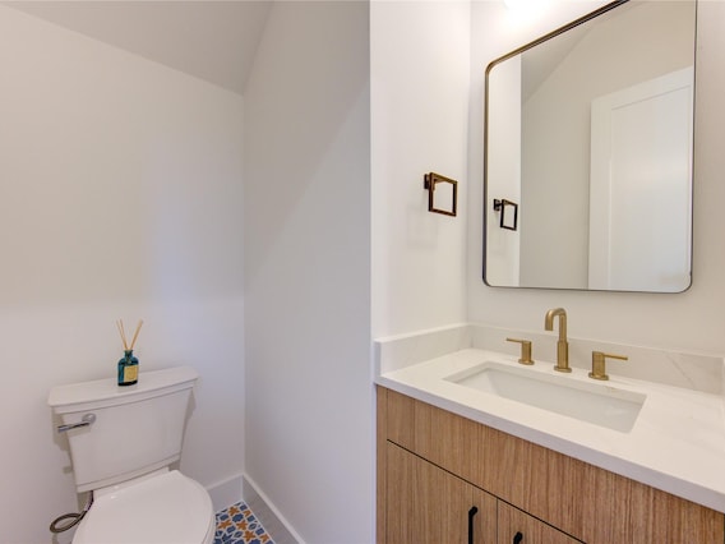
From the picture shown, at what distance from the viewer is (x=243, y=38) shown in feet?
5.12

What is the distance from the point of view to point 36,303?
1.26 m

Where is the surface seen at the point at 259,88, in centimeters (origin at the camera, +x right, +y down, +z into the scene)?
(-50, -89, 161)

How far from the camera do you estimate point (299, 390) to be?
1.34 meters

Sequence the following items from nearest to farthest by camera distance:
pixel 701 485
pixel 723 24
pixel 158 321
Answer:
1. pixel 701 485
2. pixel 723 24
3. pixel 158 321

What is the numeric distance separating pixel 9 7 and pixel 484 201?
189 centimetres

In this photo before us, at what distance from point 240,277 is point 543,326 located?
1.44m

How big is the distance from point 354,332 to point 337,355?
13 cm

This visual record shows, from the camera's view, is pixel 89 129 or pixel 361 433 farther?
pixel 89 129

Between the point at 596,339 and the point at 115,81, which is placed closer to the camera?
the point at 596,339

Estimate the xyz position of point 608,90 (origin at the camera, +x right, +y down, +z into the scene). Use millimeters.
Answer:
(807, -596, 1075)

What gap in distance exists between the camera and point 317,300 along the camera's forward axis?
1.24 m

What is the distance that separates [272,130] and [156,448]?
4.65 ft

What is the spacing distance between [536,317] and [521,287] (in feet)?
0.40

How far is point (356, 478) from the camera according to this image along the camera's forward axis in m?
1.08

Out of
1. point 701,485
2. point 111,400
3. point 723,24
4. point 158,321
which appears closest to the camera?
point 701,485

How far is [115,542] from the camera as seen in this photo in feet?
3.20

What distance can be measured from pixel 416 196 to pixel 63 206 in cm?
137

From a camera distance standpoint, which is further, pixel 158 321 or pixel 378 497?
pixel 158 321

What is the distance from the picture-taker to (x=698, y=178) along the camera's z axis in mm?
918

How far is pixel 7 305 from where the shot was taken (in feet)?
3.96

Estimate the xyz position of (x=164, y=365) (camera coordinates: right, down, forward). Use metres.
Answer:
(-0.91, 0.43, 1.53)

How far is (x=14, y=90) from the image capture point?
3.99 feet
